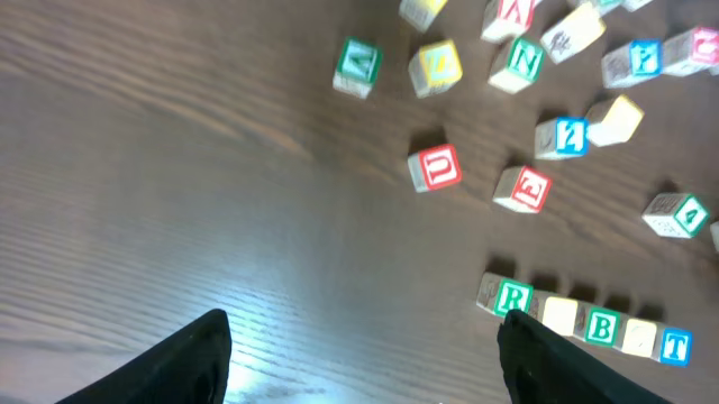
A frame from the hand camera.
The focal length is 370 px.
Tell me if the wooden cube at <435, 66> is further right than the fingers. yes
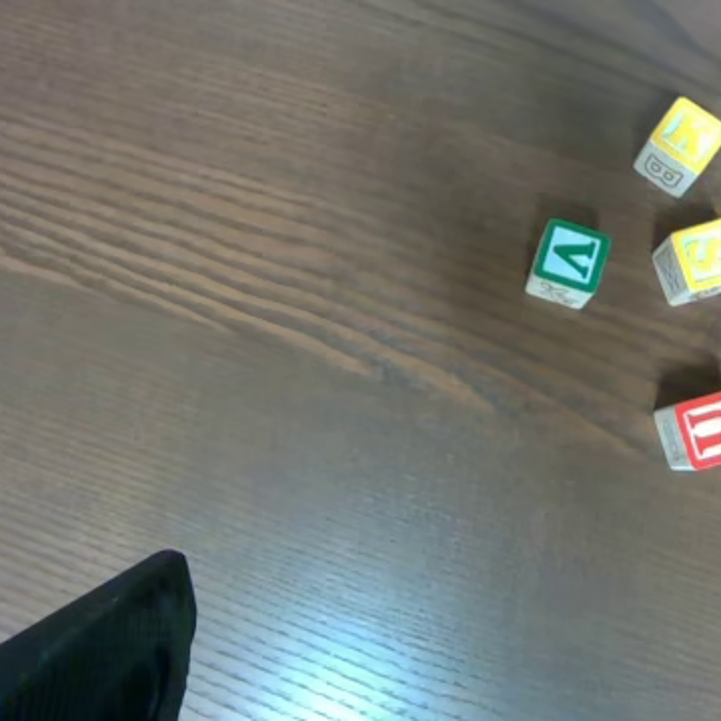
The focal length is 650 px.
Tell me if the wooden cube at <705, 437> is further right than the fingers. yes
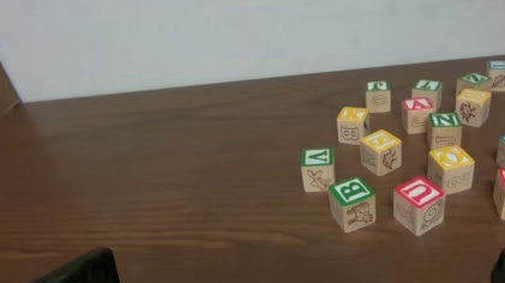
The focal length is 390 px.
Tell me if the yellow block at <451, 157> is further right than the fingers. yes
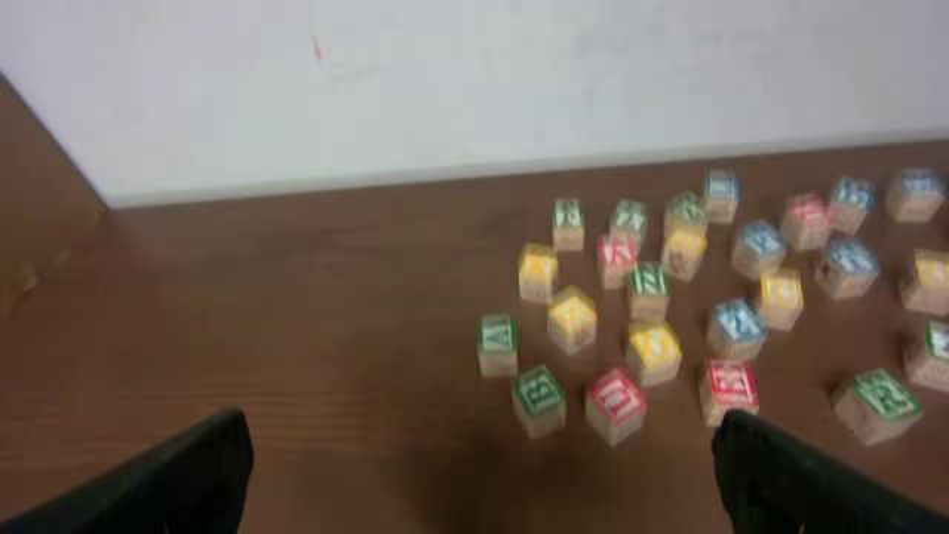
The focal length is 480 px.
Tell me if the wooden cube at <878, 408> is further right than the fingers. yes
